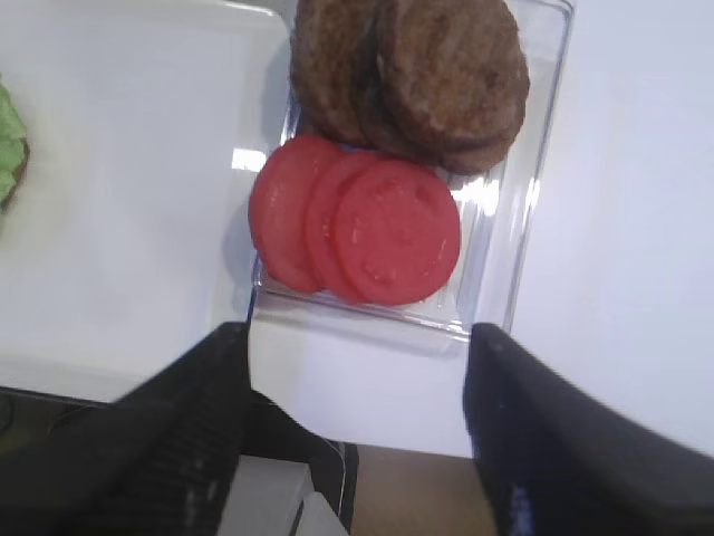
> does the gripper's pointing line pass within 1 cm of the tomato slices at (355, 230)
no
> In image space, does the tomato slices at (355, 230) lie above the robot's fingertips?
Yes.
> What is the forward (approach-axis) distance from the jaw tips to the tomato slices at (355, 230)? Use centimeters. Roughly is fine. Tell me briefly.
Approx. 16 cm.
